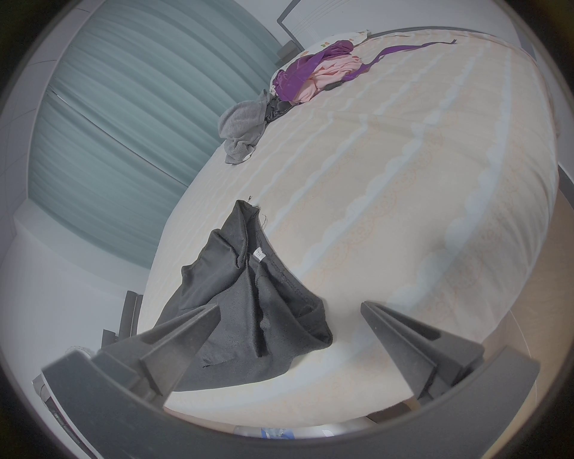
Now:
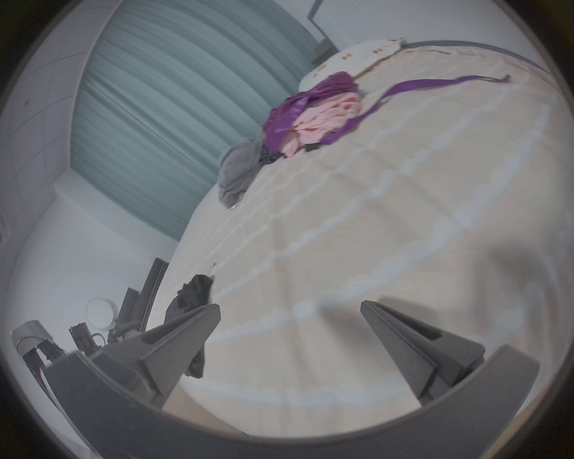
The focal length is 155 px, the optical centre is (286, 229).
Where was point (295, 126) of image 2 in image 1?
[315, 73]
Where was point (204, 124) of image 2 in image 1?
[170, 129]
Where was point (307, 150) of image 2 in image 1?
[327, 89]
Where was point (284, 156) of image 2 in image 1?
[299, 103]
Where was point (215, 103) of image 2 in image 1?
[183, 106]
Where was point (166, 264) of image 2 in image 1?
[140, 295]
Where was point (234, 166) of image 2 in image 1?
[241, 121]
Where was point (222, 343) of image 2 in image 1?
[360, 226]
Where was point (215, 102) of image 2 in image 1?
[183, 105]
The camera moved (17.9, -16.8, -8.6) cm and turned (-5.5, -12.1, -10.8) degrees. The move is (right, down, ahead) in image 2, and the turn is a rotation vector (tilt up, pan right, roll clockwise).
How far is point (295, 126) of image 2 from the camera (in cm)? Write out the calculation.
In image 1: (315, 73)
Lens distortion: too large to triangulate
Depth by eye ≈ 30.2 cm
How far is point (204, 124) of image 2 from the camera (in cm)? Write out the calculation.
In image 1: (170, 129)
Lens distortion: too large to triangulate
Depth by eye ≈ 123.9 cm
